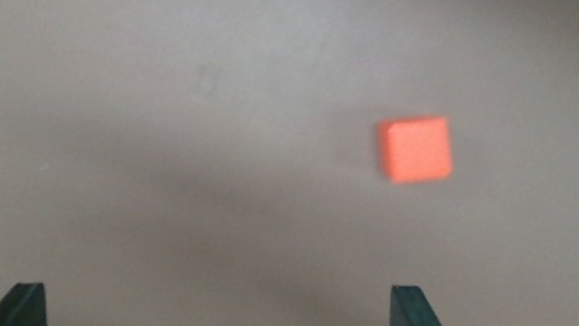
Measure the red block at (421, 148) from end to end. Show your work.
Physical size ~ 5.9 cm
Edge pixels: (382, 152), (449, 146)
Size in pixels = sqrt((449 - 382)**2 + (152 - 146)**2) = 67 px
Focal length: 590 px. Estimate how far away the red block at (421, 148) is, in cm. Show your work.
Distance from the camera = focal length * physical size / size in pixels = 590 * 5.9 / 67 = 52.0 cm
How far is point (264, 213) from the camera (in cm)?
54.9
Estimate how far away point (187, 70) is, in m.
0.55
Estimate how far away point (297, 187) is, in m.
0.55
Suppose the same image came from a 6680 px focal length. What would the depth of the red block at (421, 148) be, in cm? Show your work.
Distance from the camera = focal length * physical size / size in pixels = 6680 * 5.9 / 67 = 588.2 cm
